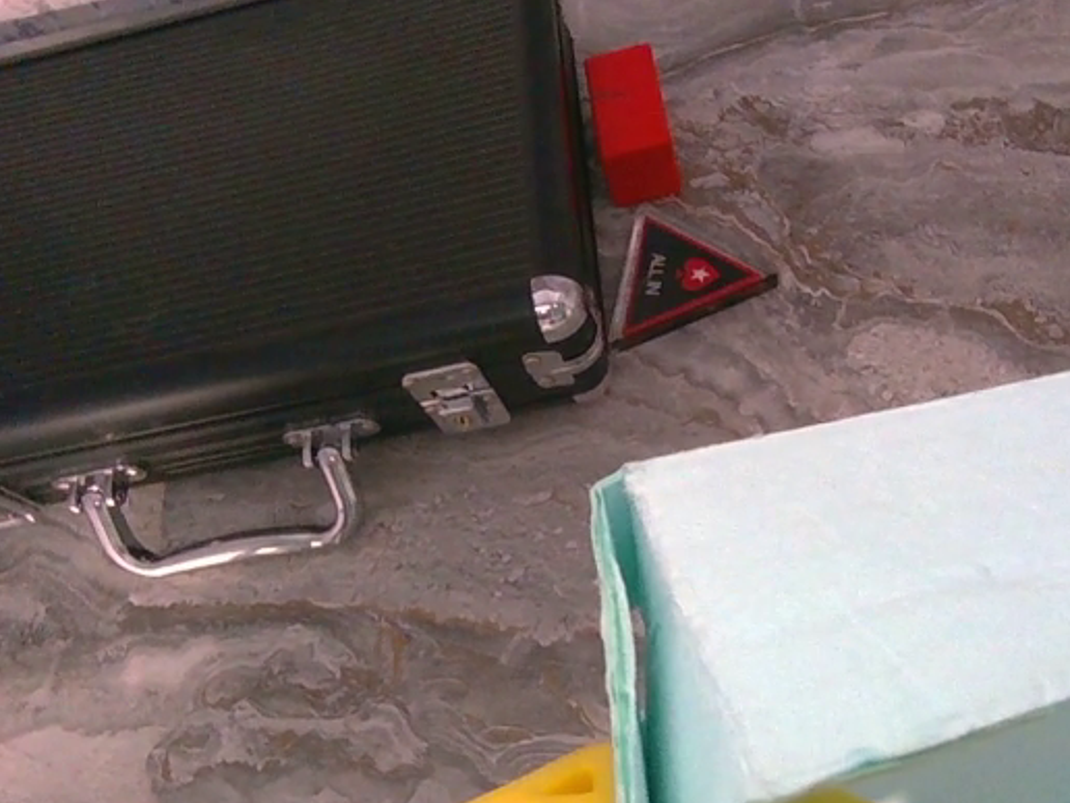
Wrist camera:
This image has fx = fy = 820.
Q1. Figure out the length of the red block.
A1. 6.5 cm.

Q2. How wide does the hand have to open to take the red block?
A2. 2.9 cm.

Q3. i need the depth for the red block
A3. 32.5 cm.

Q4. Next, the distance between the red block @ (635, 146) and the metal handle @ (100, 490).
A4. 24.4 cm.

